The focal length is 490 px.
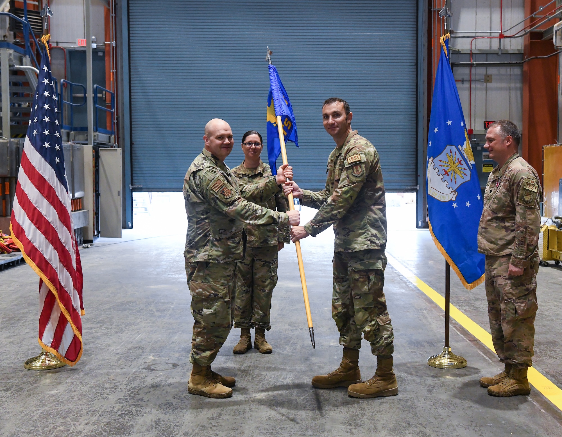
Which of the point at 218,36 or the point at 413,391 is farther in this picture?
the point at 218,36

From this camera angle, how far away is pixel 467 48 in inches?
520

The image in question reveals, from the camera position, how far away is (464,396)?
3367mm

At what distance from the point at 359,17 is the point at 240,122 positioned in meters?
4.33

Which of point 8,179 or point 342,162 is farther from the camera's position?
point 8,179

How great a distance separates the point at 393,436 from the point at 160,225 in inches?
510

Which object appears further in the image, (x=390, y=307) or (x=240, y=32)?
(x=240, y=32)

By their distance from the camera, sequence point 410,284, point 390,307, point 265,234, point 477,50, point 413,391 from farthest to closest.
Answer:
point 477,50
point 410,284
point 390,307
point 265,234
point 413,391

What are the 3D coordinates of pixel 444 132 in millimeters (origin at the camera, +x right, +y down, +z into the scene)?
(1378, -719, 4152)

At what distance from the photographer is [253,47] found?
1346 centimetres

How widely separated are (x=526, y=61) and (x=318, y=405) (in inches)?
497

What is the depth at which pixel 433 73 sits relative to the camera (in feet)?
43.7

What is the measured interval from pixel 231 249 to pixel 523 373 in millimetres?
2187

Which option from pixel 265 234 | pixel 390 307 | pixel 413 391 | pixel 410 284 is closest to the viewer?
pixel 413 391

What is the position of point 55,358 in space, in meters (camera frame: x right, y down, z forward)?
(-1.84, 1.15, 4.04)

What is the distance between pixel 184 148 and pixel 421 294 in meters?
8.87

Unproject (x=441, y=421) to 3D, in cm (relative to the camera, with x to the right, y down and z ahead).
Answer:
(97, 123, 299)

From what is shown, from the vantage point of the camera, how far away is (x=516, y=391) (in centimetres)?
336

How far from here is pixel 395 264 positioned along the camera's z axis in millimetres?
8555

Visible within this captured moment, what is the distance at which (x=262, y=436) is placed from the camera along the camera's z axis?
282 cm

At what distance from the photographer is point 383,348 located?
336 cm

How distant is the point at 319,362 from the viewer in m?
4.05

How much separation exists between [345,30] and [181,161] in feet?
18.9
